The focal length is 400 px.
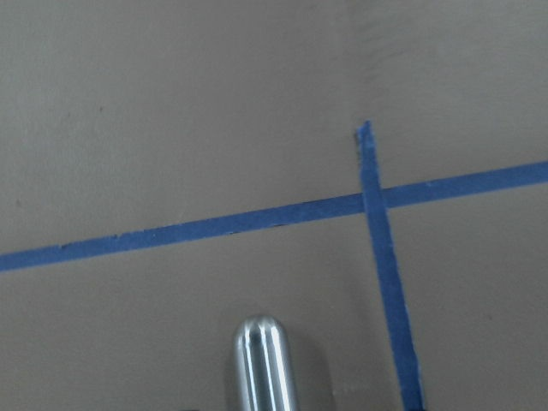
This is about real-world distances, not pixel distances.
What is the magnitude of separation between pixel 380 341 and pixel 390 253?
0.130 feet

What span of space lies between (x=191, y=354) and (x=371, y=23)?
0.195m

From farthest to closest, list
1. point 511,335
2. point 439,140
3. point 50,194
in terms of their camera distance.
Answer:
point 50,194, point 439,140, point 511,335

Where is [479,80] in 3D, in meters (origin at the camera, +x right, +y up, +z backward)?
(0.102, 0.063, -0.197)

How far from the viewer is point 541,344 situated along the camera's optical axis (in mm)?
164

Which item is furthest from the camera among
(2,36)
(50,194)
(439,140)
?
(2,36)

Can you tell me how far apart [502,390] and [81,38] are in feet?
0.977

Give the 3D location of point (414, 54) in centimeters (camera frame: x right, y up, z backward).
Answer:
(7.3, 8.0, -20.7)

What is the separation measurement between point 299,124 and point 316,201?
0.043m

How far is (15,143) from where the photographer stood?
243mm

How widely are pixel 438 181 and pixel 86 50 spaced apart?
0.223 m

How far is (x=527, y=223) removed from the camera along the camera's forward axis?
17.7 cm

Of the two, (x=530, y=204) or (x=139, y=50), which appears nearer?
(x=530, y=204)

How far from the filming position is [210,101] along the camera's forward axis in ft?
0.734

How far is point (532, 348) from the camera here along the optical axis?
0.539ft

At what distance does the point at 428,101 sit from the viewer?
20.0cm

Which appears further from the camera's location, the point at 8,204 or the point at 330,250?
the point at 8,204

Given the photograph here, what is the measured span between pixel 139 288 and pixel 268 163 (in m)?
0.092

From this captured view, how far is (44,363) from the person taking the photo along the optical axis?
8.00 inches

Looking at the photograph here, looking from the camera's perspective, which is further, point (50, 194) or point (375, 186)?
point (50, 194)

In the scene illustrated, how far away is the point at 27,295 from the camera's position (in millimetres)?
215

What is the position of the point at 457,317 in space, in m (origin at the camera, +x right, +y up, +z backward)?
(0.079, -0.047, -0.172)

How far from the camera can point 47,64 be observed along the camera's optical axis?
25.4 centimetres
